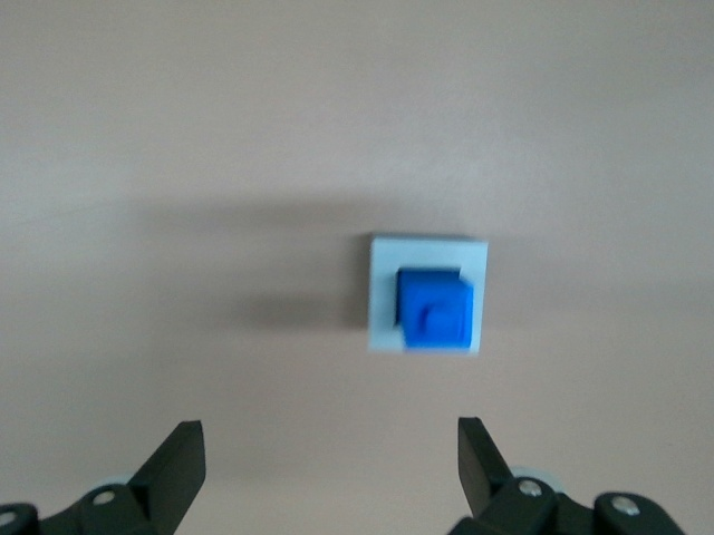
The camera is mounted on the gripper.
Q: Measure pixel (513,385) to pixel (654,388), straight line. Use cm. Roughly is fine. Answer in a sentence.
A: They're about 14 centimetres apart.
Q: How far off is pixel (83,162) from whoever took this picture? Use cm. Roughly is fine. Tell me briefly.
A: Roughly 41 centimetres from the viewpoint.
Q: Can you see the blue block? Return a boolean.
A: true
